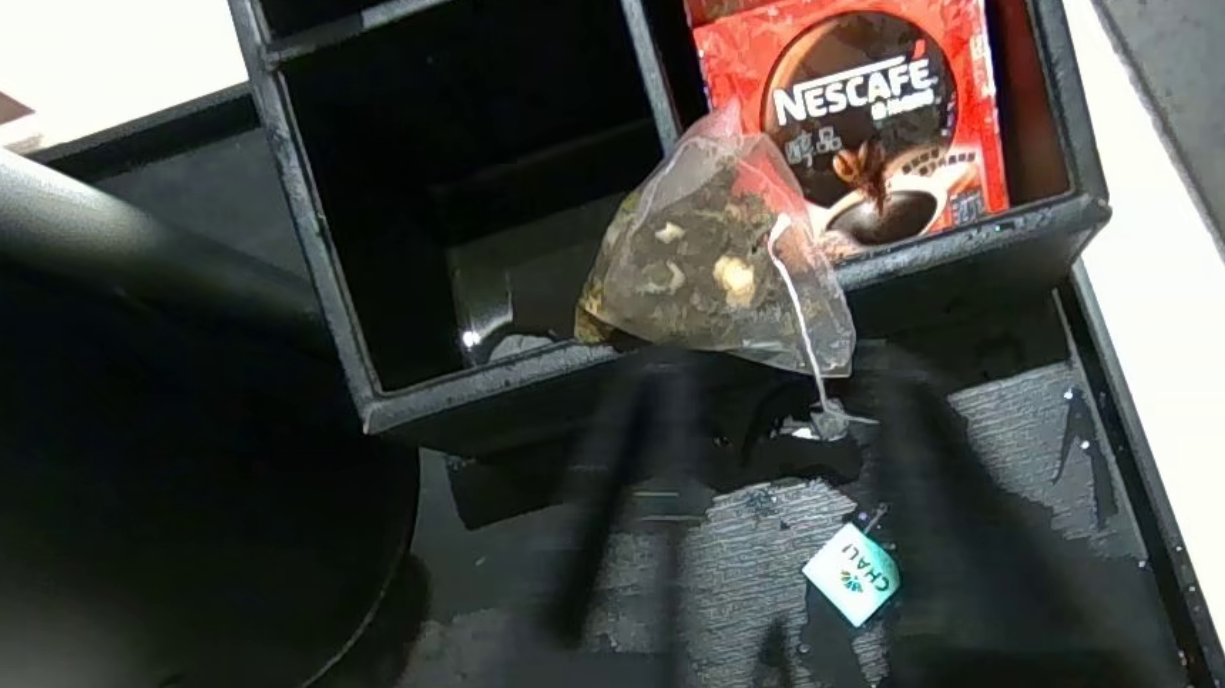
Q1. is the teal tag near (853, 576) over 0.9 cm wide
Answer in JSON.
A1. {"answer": true}

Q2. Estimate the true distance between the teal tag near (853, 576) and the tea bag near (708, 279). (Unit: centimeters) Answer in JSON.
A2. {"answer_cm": 9.4}

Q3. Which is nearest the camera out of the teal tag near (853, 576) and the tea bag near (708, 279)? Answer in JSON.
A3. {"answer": "tea bag"}

